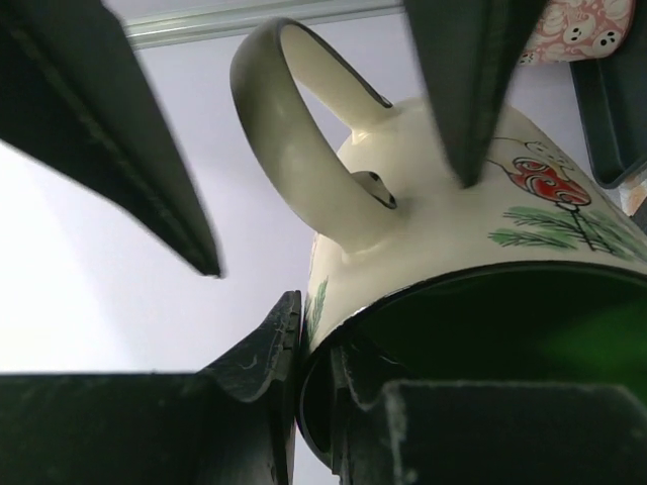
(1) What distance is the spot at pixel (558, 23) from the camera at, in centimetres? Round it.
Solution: 44 centimetres
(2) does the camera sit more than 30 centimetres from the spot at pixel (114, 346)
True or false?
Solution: true
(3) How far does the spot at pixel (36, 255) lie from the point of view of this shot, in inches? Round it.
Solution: 24 inches
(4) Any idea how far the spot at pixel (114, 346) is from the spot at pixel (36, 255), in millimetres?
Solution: 183 millimetres
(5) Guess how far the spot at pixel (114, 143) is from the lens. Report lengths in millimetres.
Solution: 67 millimetres
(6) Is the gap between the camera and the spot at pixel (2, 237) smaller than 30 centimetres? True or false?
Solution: false
